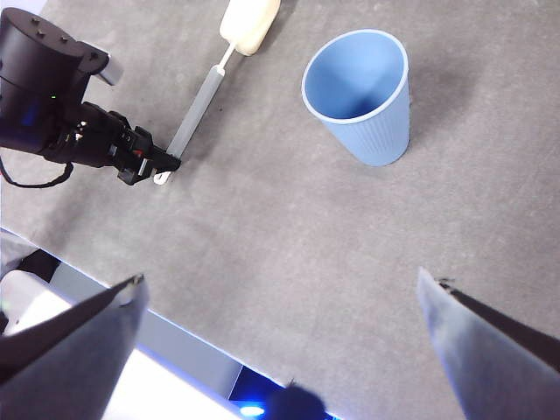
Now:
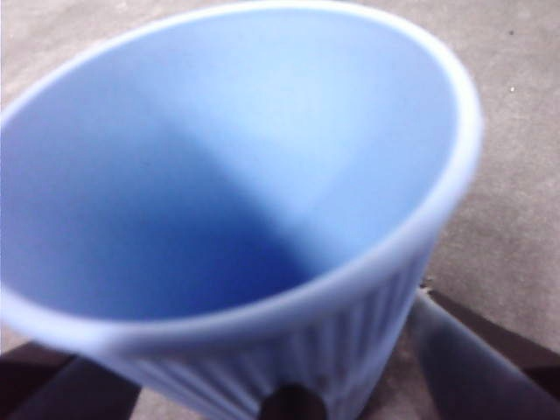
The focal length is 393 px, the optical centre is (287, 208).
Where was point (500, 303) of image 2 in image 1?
[456, 105]
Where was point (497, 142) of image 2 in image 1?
[466, 26]
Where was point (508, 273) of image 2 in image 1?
[461, 93]
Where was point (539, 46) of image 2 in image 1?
out of view
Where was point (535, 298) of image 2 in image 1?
[470, 101]
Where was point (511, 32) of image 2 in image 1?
out of view
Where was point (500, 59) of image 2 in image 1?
out of view
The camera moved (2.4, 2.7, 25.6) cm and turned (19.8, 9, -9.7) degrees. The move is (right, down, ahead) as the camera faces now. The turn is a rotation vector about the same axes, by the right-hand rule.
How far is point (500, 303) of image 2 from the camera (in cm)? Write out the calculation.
Same point in image 1: (456, 105)
Lens distortion: small
Without the rotation = (456, 105) rotated by (-19.8, -9, 9.7) degrees = (387, 267)
Parallax in x = 387 - 500 = -113 px
Pixels from centre = 387 - 287 = 100 px
Depth = (focal length × move right - pixels from centre × move ahead) / parallax = (393 × 2.4 - 100 × 25.6) / (-113) = (943.2 - 2560) / (-113) = -1616.8 / (-113) = 14.3 cm
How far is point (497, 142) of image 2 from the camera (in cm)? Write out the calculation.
Same point in image 1: (466, 26)
Lens distortion: small
Without the rotation = (466, 26) rotated by (-19.8, -9, 9.7) degrees = (399, 201)
Parallax in x = 399 - 497 = -98 px
Pixels from centre = 399 - 287 = 112 px
Depth = (focal length × move right - pixels from centre × move ahead) / parallax = (393 × 2.4 - 112 × 25.6) / (-98) = (943.2 - 2867.2) / (-98) = -1924 / (-98) = 19.6 cm
